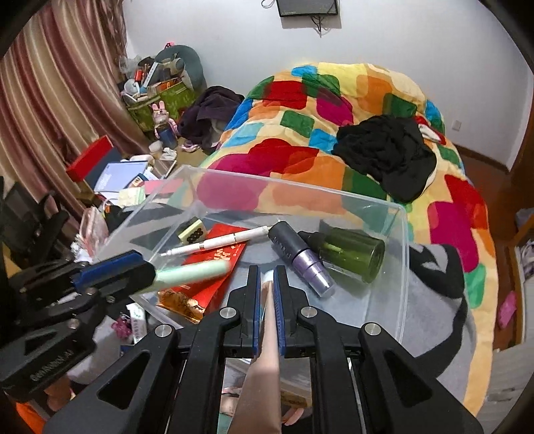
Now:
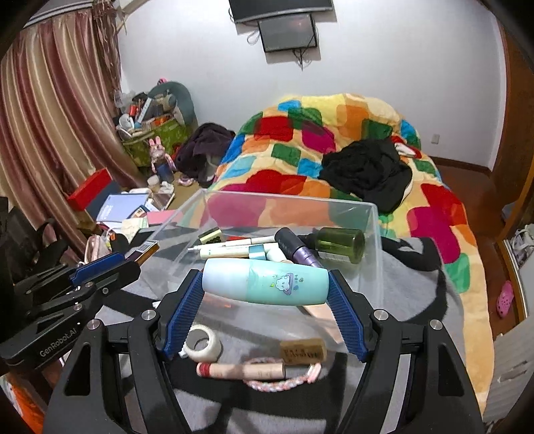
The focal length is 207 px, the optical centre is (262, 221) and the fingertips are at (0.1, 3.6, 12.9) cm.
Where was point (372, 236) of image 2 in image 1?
[394, 244]
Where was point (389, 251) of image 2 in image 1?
[411, 267]
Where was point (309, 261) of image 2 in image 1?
[312, 271]
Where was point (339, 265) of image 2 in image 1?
[347, 279]
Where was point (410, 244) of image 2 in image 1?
[435, 257]
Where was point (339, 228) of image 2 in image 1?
[354, 232]
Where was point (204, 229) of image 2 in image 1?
[190, 213]
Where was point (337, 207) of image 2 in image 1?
[351, 202]
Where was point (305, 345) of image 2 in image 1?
[287, 393]
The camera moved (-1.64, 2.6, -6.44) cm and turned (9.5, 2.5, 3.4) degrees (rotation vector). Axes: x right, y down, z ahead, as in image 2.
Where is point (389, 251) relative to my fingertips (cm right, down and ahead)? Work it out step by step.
In image 1: (411, 267)
Lens distortion: significant, but it mostly cancels in the depth
With the camera's turn undone = (411, 267) rotated by (-9.5, -2.5, -3.4) degrees = (408, 294)
Shift in y = 294 - 251 = 43 px
Pixels from centre = 294 - 221 = 73 px
Depth = (focal length · move down - pixels from centre · move ahead) / shift = (207 · 2.6 - 73 · (-6.44)) / 43 = (538.2 - (-470.12)) / 43 = 1008.32 / 43 = 23.4 cm
Right of the camera ≈ 16.7 cm
Down from the camera ≈ 4.0 cm
Offset = (right, down, depth) - fingertips = (16.7, 4.0, 23.4) - (0.1, 3.6, 12.9) = (16.6, 0.4, 10.5) cm
Between the fingers? no
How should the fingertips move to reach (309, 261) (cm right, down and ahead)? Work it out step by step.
In image 1: (312, 271)
Lens distortion: small
With the camera's turn undone = (312, 271) rotated by (-9.5, -2.5, -3.4) degrees = (309, 305)
Shift in y = 305 - 261 = 44 px
Pixels from centre = 305 - 221 = 84 px
Depth = (focal length · move down - pixels from centre · move ahead) / shift = (207 · 2.6 - 84 · (-6.44)) / 44 = (538.2 - (-540.96)) / 44 = 1079.16 / 44 = 24.5 cm
Right of the camera ≈ 5.7 cm
Down from the camera ≈ 4.9 cm
Offset = (right, down, depth) - fingertips = (5.7, 4.9, 24.5) - (0.1, 3.6, 12.9) = (5.6, 1.3, 11.6) cm
Between the fingers? no
